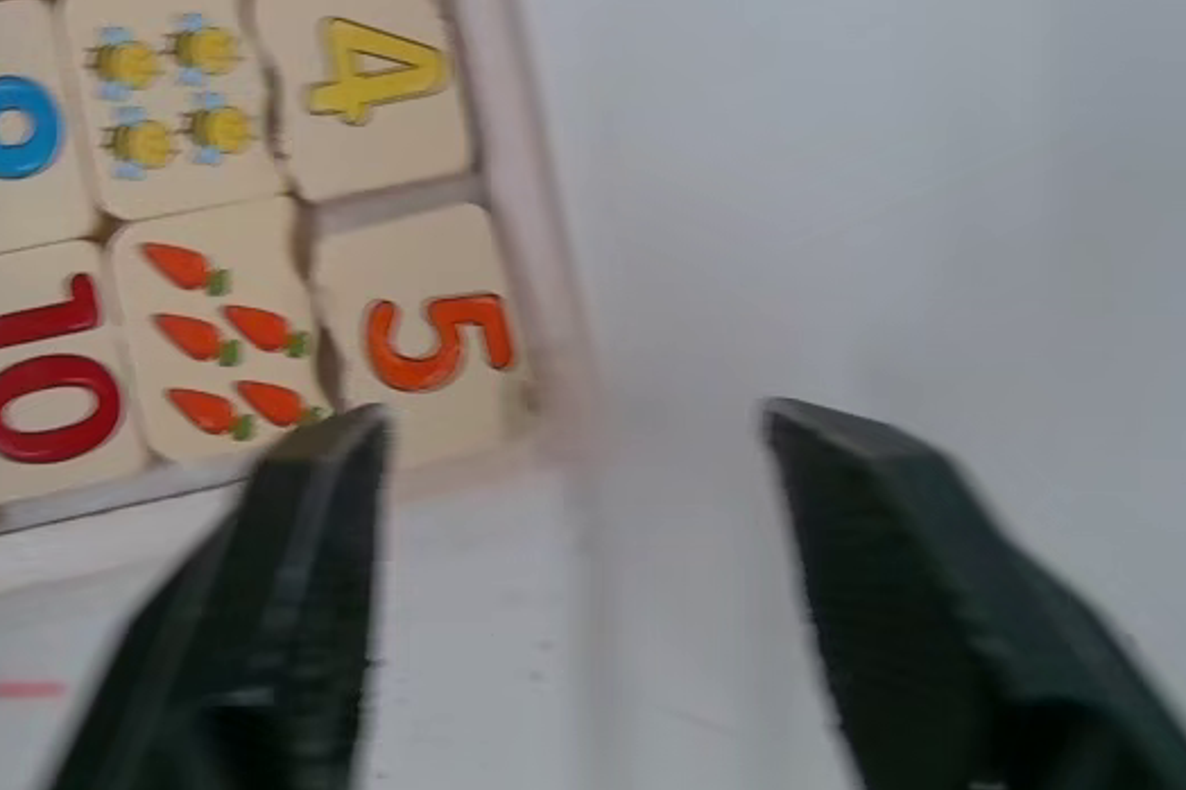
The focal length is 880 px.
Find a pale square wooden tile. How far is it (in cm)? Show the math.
Position in the image: (413, 288)
Endpoints: (396, 222), (454, 455)
Size in pixels = sqrt((454 - 396)^2 + (455 - 222)^2) = 240 px
True size ≈ 3.5 cm
Depth = focal length * true size / size in pixels = 880 * 3.5 / 240 = 12.8 cm
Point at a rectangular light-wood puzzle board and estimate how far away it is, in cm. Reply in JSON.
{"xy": [157, 166], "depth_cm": 12.6}
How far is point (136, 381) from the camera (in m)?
0.127
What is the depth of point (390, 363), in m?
0.130
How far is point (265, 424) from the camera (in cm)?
12.8
